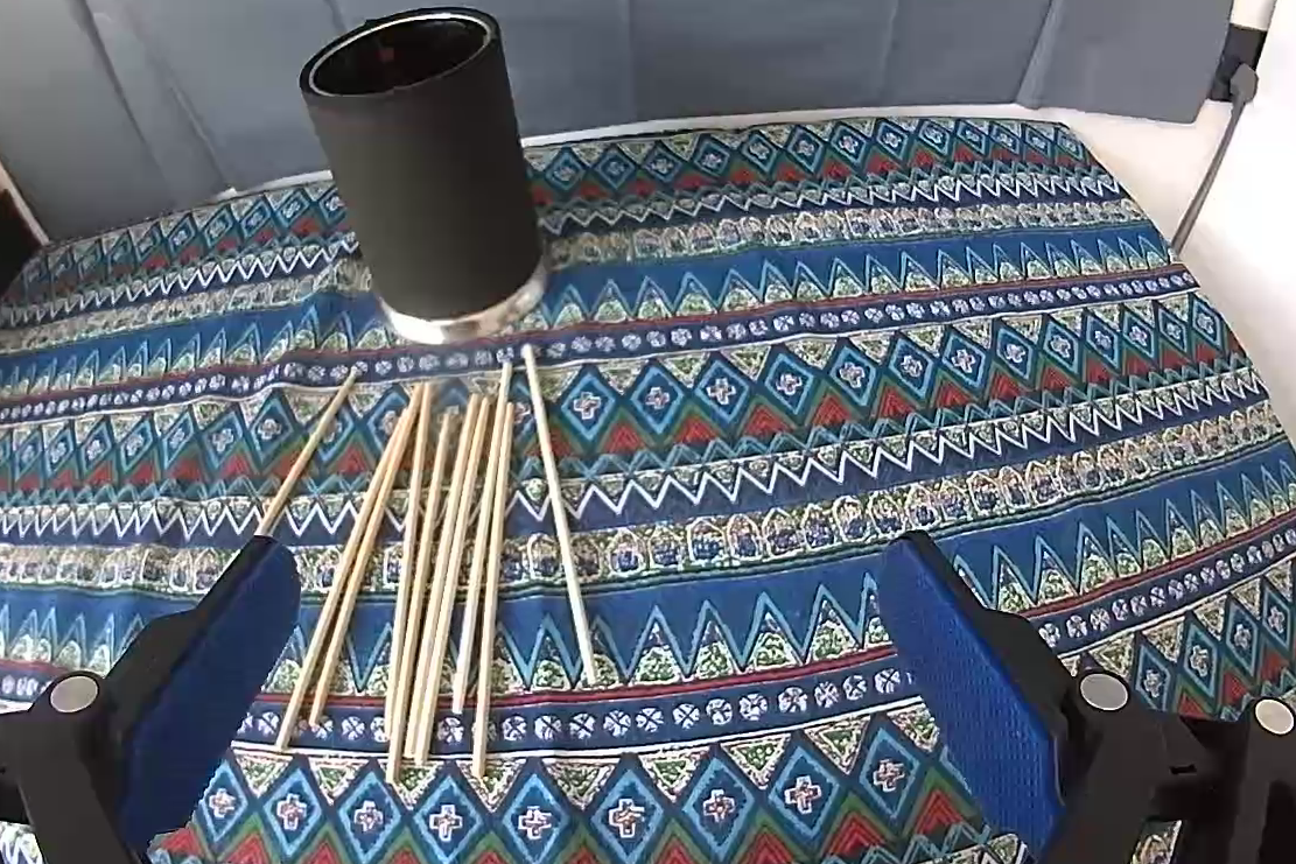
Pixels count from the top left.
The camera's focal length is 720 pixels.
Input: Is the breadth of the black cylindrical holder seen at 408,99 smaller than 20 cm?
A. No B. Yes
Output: B.
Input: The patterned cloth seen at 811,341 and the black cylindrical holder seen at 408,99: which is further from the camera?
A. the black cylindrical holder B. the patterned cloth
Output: B.
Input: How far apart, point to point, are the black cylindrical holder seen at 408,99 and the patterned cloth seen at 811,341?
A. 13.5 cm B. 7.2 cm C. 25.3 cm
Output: C.
